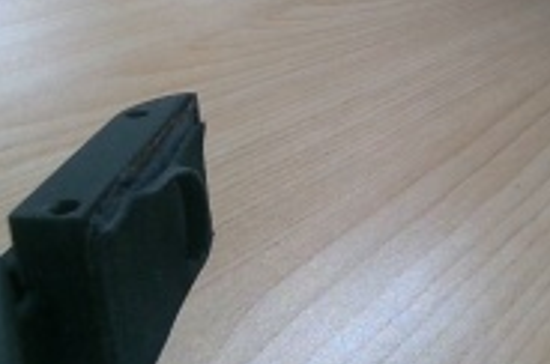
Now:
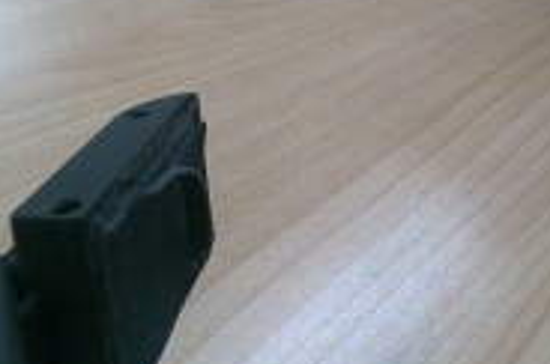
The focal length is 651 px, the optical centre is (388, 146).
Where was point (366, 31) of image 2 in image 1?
[414, 45]
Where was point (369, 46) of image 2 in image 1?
[417, 60]
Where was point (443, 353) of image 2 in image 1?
[499, 357]
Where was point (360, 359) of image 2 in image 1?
[420, 360]
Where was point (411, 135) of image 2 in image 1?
[460, 147]
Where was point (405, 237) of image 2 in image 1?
[458, 244]
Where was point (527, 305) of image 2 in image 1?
out of view
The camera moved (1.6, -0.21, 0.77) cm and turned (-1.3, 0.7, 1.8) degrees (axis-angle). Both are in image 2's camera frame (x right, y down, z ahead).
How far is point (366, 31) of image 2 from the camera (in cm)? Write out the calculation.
Match in image 1: (414, 45)
Lens distortion: small
Without the rotation = (414, 45) rotated by (1.3, -0.7, -1.8) degrees = (403, 29)
Shift in x = 403 - 366 = 37 px
Pixels from centre = 403 - 388 = 15 px
Depth = (focal length * move right - pixels from centre * move ahead) / shift = (651 * 1.6 - 15 * 0.77) / 37 = (1041.6 - 11.55) / 37 = 1030.05 / 37 = 27.8 cm
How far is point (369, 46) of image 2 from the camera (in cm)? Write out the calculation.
Match in image 1: (417, 60)
Lens distortion: small
Without the rotation = (417, 60) rotated by (1.3, -0.7, -1.8) degrees = (406, 44)
Shift in x = 406 - 369 = 37 px
Pixels from centre = 406 - 388 = 18 px
Depth = (focal length * move right - pixels from centre * move ahead) / shift = (651 * 1.6 - 18 * 0.77) / 37 = (1041.6 - 13.86) / 37 = 1027.74 / 37 = 27.8 cm
